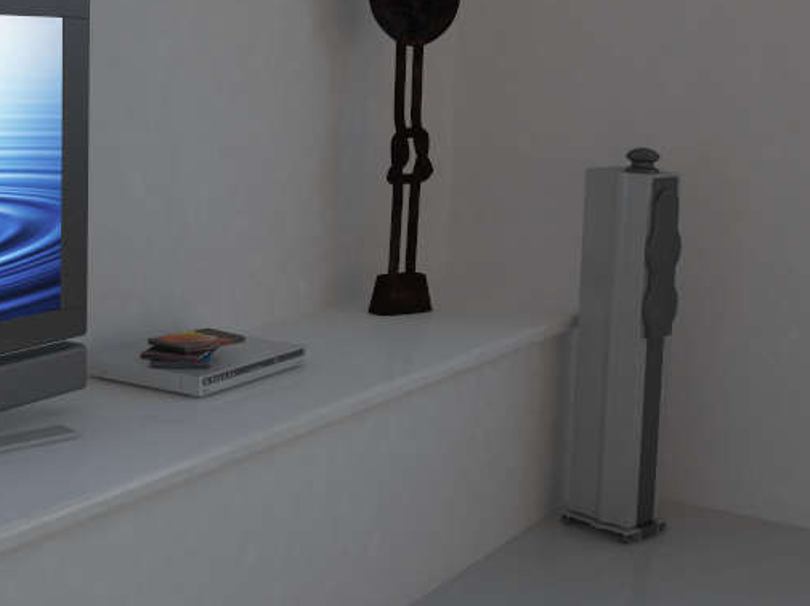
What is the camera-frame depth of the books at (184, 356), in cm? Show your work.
Opposite edges: (140, 354), (212, 355)
Physical size across the view ≈ 17.2 cm
Size in pixels = √((212 - 140)² + (355 - 354)²) = 72 px
Focal length ≈ 1420 px
Distance = focal length × physical size / size in pixels = 1420 × 17.2 / 72 = 339.2 cm
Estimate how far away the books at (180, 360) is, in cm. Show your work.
Opposite edges: (149, 364), (211, 361)
Physical size across the view ≈ 14.8 cm
Size in pixels = √((211 - 149)² + (364 - 361)²) = 62 px
Distance = focal length × physical size / size in pixels = 1420 × 14.8 / 62 = 339.0 cm
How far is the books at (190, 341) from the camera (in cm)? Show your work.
Opposite edges: (151, 350), (240, 334)
Physical size across the view ≈ 21.9 cm
Size in pixels = √((240 - 151)² + (350 - 334)²) = 90 px
Distance = focal length × physical size / size in pixels = 1420 × 21.9 / 90 = 345.5 cm
